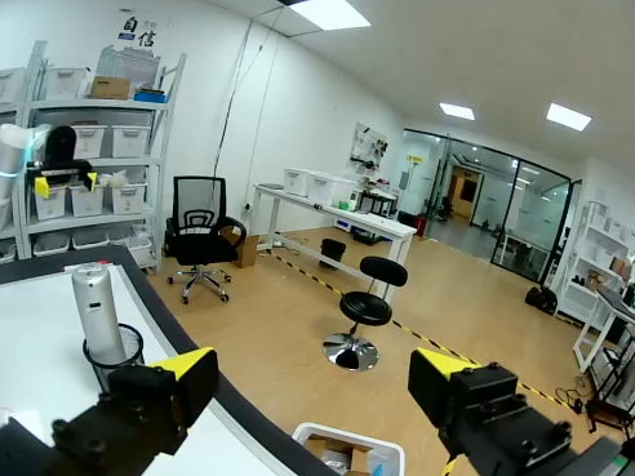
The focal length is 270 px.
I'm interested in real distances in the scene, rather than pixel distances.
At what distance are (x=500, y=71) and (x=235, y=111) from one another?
3113 millimetres

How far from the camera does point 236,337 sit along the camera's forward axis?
1.595 meters

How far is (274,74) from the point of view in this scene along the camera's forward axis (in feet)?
8.904

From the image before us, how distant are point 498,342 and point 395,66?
362.2 centimetres

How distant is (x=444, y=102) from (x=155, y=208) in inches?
182.69

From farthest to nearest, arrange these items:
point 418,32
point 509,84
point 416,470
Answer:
point 509,84
point 418,32
point 416,470

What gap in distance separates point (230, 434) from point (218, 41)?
2962mm

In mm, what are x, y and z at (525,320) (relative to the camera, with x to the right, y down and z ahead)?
(2625, 976, 2547)

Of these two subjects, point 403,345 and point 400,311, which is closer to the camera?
point 403,345

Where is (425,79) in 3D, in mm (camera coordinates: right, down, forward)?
(1600, -2366, 3308)

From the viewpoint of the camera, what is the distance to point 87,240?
154.4 cm

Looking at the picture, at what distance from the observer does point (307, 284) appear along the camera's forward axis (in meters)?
2.496

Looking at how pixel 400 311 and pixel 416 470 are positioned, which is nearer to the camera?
pixel 416 470

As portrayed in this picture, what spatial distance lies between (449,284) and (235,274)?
2672 millimetres

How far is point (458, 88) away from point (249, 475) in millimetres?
4476

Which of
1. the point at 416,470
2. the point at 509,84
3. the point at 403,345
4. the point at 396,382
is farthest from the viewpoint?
the point at 509,84

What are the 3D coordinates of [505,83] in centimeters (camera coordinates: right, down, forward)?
(241.5, -202.8, 244.5)

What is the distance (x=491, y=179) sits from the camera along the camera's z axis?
497.8cm

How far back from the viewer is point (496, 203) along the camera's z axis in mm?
4941

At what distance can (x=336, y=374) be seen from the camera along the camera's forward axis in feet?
4.789

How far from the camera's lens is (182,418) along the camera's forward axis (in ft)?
0.198

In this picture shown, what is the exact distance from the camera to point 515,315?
104.69 inches

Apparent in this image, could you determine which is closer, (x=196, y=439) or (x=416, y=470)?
(x=196, y=439)
